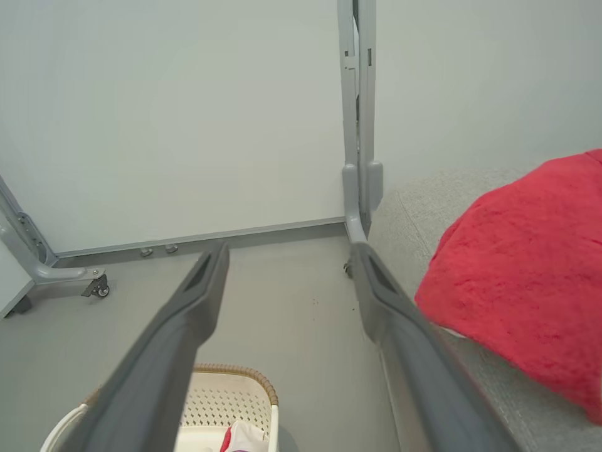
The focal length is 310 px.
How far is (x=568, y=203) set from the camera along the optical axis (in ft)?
0.694

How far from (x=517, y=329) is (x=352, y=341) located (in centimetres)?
48.0

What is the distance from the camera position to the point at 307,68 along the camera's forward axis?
707mm

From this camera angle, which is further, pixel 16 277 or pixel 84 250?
pixel 84 250

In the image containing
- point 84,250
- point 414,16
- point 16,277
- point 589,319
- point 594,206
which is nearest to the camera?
point 589,319

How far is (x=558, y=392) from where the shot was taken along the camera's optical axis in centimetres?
18.5

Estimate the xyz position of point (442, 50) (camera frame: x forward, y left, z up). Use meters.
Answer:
(0.700, -0.314, 0.391)

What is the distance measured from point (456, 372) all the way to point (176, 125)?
0.821 m

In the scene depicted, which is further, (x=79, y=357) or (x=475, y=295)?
(x=79, y=357)

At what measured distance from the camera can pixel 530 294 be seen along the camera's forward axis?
205 mm

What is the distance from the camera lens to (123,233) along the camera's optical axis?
35.90 inches

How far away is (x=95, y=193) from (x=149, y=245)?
21.9 centimetres

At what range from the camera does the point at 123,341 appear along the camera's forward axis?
71.3 centimetres

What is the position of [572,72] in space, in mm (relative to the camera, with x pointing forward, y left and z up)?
(730, -628, 356)

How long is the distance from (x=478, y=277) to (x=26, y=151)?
103.8 centimetres

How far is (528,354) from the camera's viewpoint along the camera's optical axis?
0.193 metres

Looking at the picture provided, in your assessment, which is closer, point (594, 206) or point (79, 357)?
point (594, 206)

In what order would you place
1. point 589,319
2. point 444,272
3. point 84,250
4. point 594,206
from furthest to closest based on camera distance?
point 84,250
point 444,272
point 594,206
point 589,319

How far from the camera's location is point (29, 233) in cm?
85.6

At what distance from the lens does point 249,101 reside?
0.737 metres

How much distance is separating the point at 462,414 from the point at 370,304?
35 millimetres

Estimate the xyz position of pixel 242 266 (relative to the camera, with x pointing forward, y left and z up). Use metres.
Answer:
(0.902, 0.174, -0.120)

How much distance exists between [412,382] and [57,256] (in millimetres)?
1206
